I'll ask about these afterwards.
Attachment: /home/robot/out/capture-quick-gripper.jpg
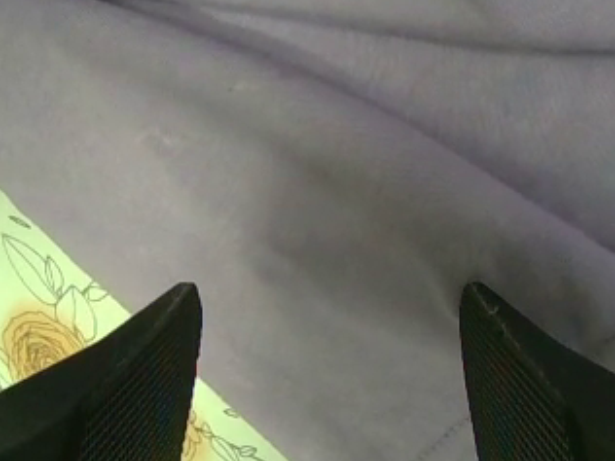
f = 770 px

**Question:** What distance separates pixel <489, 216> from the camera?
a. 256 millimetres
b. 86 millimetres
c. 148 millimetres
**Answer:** c

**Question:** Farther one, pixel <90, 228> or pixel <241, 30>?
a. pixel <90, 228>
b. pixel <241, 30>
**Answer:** a

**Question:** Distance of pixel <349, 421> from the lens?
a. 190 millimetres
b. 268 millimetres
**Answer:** a

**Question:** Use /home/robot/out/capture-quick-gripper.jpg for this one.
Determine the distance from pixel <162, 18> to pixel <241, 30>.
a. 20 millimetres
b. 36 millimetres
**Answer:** a

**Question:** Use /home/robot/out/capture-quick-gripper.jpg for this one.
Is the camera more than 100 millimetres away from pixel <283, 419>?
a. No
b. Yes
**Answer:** b

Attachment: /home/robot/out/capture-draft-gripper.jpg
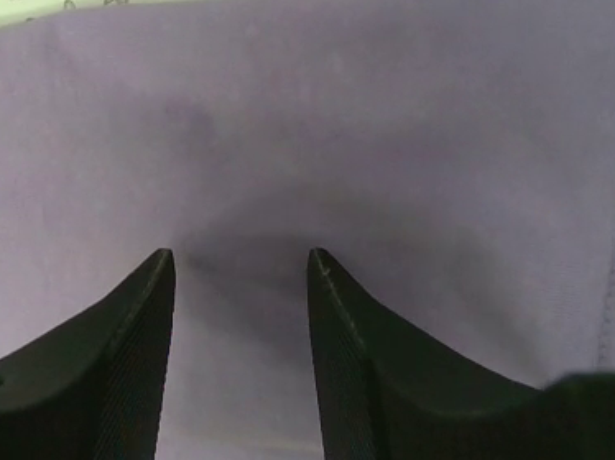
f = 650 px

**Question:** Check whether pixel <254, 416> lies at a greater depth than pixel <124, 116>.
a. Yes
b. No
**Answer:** a

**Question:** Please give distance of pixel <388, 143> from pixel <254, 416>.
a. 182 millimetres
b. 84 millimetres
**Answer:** b

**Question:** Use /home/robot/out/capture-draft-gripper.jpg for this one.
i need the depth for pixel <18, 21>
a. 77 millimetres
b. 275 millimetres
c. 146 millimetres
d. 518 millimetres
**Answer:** c

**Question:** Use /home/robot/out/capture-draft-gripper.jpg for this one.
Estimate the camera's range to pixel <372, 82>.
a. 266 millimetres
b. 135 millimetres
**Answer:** b

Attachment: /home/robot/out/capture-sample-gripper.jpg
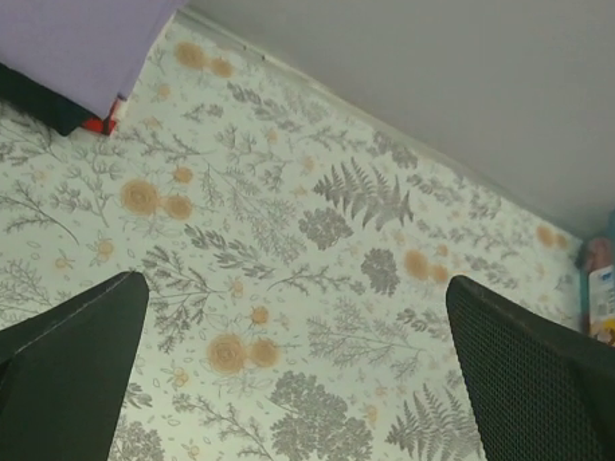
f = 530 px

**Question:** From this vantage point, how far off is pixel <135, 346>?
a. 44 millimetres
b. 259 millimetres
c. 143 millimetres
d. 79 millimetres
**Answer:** c

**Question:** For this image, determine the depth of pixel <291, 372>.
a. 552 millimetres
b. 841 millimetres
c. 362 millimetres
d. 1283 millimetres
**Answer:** a

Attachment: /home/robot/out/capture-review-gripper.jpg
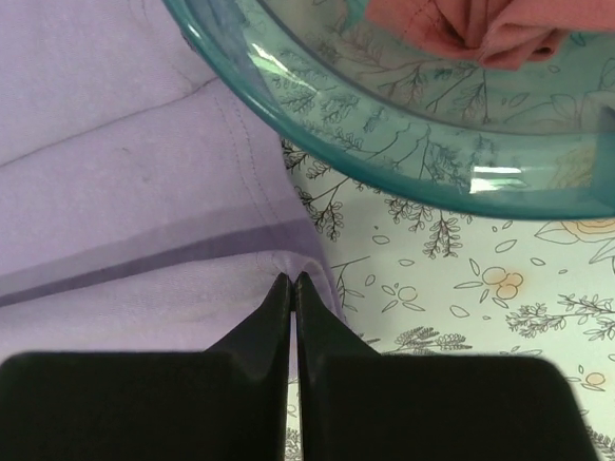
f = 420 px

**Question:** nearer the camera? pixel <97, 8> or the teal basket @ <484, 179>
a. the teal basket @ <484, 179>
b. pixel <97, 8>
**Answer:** a

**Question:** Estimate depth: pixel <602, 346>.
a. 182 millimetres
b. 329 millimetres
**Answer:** a

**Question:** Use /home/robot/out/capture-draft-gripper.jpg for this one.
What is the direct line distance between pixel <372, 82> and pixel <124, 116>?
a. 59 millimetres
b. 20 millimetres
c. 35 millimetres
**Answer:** a

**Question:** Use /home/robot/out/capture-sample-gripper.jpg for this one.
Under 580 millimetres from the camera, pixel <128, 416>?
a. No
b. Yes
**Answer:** b

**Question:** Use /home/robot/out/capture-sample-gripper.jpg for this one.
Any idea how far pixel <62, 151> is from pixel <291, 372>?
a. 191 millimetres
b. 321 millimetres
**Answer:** b

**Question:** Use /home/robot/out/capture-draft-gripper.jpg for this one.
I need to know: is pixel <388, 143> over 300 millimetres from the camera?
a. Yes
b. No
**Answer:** b

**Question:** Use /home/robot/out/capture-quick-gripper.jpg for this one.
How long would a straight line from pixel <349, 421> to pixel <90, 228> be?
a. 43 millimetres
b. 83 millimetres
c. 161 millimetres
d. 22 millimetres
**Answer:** b

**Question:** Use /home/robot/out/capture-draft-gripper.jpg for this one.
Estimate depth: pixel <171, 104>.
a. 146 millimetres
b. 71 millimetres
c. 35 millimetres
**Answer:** a

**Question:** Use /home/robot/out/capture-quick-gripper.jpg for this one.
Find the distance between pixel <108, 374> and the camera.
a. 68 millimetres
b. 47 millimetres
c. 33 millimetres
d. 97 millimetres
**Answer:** d

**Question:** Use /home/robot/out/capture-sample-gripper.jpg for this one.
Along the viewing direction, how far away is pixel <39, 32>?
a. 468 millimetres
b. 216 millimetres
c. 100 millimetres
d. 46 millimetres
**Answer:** a

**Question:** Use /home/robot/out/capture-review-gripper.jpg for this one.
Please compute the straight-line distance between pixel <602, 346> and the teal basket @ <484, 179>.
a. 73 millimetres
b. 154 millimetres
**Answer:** b

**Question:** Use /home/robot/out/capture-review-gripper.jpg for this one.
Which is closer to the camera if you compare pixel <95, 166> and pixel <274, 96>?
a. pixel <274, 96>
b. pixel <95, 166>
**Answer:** a

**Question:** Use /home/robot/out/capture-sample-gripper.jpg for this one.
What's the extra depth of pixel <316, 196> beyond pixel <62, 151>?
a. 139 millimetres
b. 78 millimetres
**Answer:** a

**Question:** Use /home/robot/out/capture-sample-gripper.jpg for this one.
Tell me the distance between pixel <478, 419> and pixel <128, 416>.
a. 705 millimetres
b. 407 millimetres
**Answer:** b

